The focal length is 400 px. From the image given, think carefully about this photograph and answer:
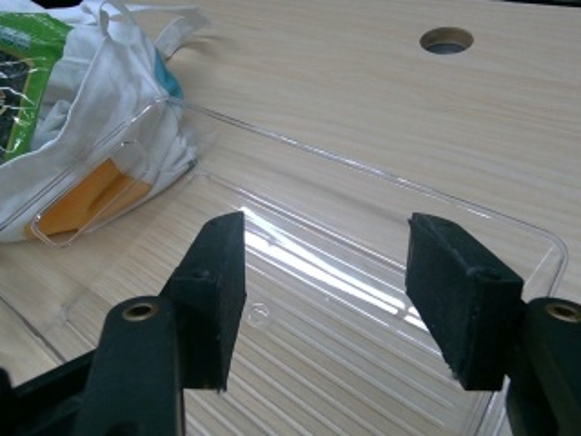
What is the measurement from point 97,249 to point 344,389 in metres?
0.21

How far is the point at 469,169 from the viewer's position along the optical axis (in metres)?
0.28

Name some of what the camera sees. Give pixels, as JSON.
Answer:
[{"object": "clear tray", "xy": [318, 264]}]

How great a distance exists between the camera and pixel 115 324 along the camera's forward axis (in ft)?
0.21

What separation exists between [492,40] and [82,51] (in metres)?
0.37

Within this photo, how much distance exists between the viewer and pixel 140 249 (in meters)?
0.29

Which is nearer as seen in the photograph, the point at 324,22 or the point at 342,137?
the point at 342,137

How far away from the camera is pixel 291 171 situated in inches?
12.43

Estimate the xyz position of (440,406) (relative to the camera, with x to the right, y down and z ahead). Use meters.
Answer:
(0.076, 0.095, 0.198)

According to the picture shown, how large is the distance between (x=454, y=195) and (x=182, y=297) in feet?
0.80

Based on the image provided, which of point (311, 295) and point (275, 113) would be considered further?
point (275, 113)

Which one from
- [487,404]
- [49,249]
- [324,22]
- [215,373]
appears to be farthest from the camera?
[324,22]

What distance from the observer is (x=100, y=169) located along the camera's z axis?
275 mm

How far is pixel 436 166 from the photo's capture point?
0.959 feet

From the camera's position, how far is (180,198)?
31.9 centimetres

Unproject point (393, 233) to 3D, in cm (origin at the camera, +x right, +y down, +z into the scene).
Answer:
(6.9, 1.0, 26.5)

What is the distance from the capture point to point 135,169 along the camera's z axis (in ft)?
0.98

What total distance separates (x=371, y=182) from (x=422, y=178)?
37 millimetres
